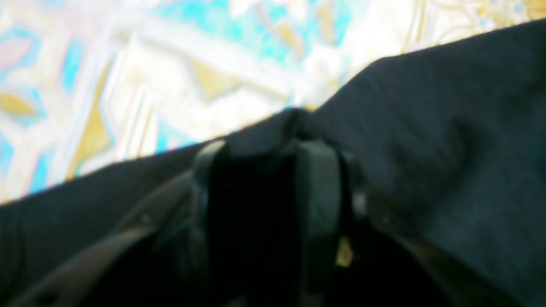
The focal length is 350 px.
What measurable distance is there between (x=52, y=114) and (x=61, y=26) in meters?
0.034

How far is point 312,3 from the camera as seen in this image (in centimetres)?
13.1

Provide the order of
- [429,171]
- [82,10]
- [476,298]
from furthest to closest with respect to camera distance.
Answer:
1. [82,10]
2. [429,171]
3. [476,298]

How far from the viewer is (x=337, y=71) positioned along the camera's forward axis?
12.7 cm

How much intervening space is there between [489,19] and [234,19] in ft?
0.294

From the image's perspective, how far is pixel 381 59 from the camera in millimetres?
126

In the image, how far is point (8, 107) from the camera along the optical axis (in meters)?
0.139

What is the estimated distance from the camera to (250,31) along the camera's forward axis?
132 mm

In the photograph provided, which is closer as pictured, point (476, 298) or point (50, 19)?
point (476, 298)

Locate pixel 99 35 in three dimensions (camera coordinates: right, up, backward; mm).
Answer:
(-65, 44, -138)

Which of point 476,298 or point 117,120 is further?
point 117,120

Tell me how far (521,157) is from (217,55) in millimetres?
108

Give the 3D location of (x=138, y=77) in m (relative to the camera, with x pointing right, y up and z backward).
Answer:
(-0.050, 0.028, -0.135)

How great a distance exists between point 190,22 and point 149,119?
39 millimetres

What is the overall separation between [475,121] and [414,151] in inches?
0.87

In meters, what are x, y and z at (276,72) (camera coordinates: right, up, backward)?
(0.001, 0.029, -0.130)

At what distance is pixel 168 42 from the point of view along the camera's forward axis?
135mm

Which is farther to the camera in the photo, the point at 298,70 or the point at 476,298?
the point at 298,70

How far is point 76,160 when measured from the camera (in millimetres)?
134

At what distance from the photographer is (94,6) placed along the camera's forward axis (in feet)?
0.455

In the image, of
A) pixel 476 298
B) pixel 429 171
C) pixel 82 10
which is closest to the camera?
pixel 476 298

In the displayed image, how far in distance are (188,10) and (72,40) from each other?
4.6cm

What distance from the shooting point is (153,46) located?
0.135m
